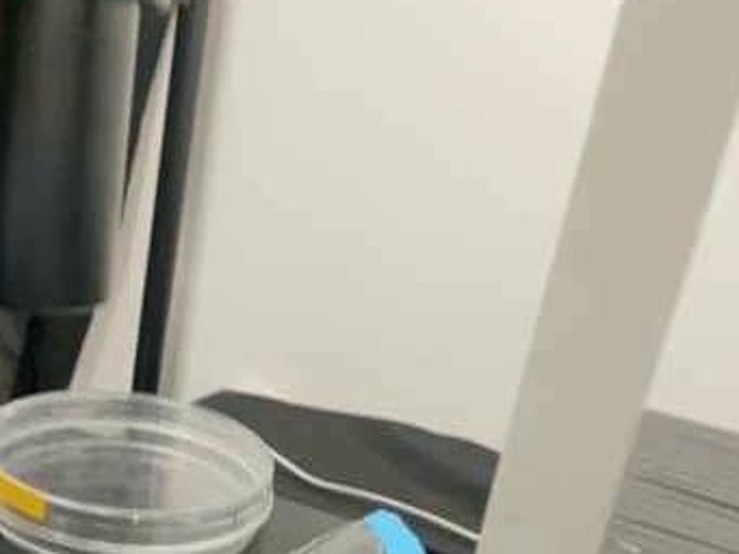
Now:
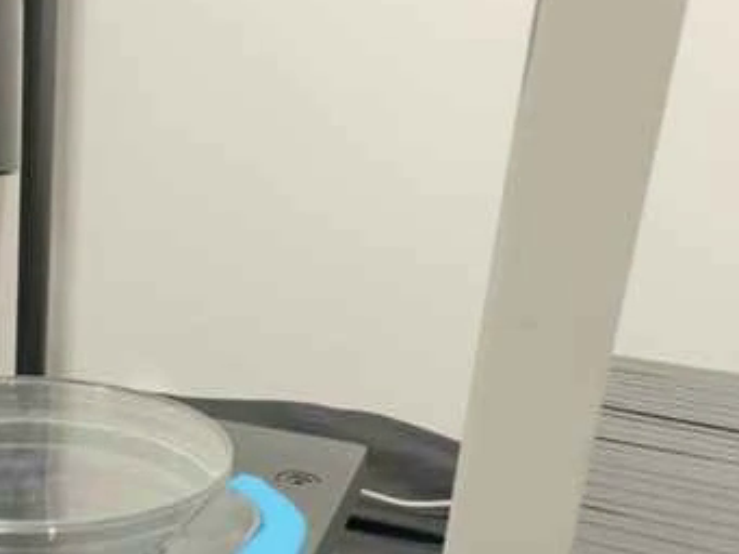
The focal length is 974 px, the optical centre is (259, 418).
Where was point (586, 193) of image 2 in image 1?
out of view
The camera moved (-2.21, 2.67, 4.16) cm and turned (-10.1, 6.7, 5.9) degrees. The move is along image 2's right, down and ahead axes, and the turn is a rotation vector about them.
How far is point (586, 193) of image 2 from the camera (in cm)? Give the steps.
In image 1: out of view, so can't triangulate
Depth by eye ≈ 15.8 cm
